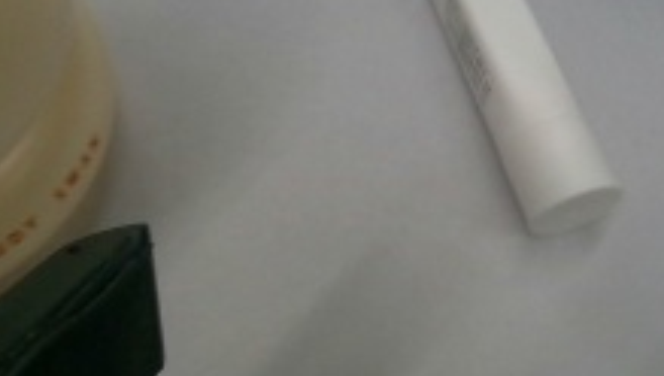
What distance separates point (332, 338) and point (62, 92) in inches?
3.18

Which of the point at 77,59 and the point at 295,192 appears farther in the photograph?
the point at 295,192

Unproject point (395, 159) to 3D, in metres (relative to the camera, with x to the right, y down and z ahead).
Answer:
(0.018, -0.008, 0.180)

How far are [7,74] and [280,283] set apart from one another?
0.075 m

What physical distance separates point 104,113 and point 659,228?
146mm

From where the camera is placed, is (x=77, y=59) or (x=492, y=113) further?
(x=492, y=113)

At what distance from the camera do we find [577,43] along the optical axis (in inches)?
7.92

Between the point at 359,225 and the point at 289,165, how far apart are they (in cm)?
2.5

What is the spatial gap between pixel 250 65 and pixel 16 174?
7.6cm

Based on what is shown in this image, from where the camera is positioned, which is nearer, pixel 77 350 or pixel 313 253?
pixel 77 350

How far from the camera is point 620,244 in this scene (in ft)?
0.560

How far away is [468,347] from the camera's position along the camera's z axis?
157 millimetres

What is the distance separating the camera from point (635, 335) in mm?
160

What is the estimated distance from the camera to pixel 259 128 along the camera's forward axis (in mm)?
182

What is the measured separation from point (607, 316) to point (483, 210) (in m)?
0.042

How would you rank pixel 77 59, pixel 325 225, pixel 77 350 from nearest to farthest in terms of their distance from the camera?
pixel 77 350 → pixel 77 59 → pixel 325 225

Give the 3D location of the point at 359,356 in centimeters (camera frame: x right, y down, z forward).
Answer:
(0.7, 4.0, 15.5)

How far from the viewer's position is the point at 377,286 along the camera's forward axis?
0.536 ft

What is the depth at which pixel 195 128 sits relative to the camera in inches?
7.15

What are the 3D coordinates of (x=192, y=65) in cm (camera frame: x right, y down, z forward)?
(-3.9, -3.5, 19.1)

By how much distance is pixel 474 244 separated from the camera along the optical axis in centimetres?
16.9

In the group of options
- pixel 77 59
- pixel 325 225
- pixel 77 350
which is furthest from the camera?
pixel 325 225

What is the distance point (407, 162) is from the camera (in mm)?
180
